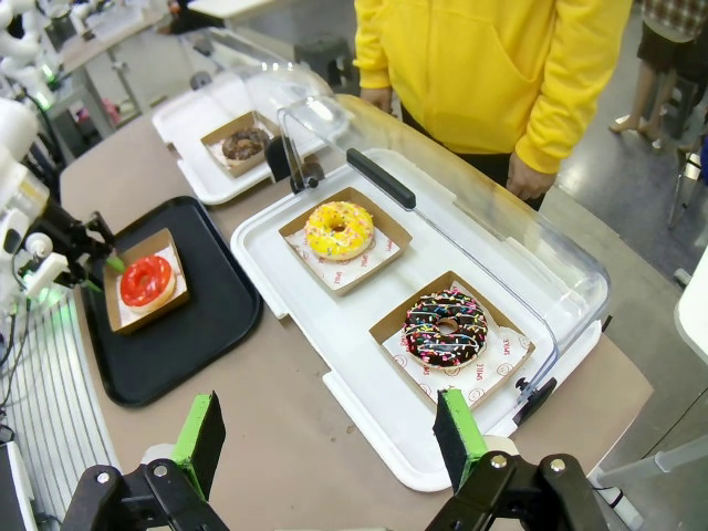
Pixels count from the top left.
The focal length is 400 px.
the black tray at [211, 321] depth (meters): 0.520
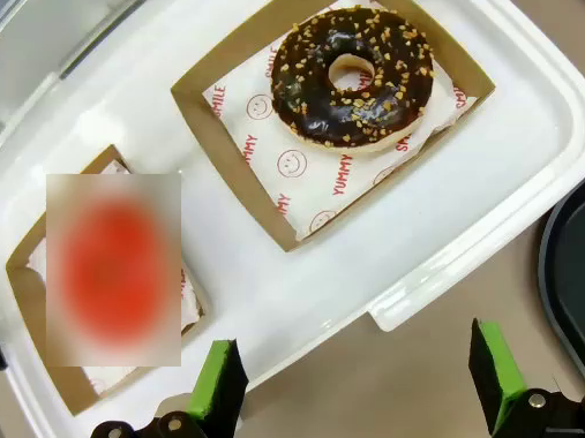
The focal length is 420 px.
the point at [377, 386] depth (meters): 0.226
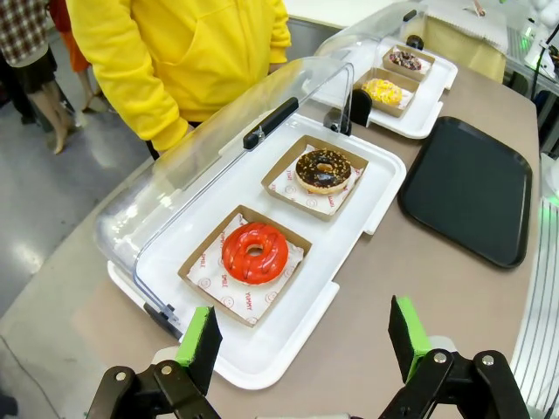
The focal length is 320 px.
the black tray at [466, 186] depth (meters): 0.537
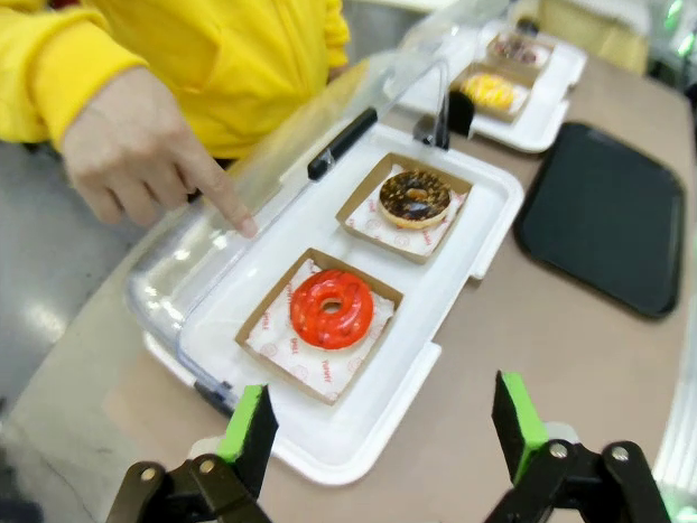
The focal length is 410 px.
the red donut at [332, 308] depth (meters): 0.445
